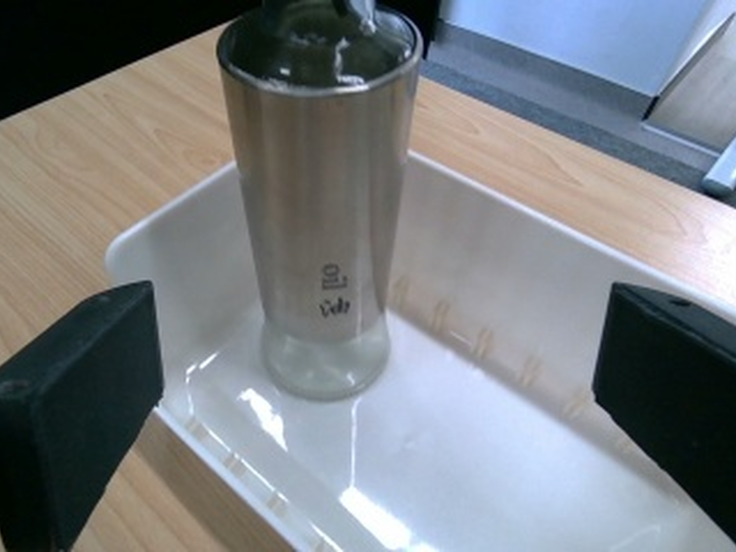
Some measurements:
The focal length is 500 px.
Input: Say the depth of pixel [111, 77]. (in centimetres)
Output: 42.4
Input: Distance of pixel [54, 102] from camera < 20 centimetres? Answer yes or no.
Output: No
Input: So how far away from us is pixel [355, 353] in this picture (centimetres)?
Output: 21.6
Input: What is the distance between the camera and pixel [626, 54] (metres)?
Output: 1.483
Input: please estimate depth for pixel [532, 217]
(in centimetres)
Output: 19.9
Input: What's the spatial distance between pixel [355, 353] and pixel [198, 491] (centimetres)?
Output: 9.0
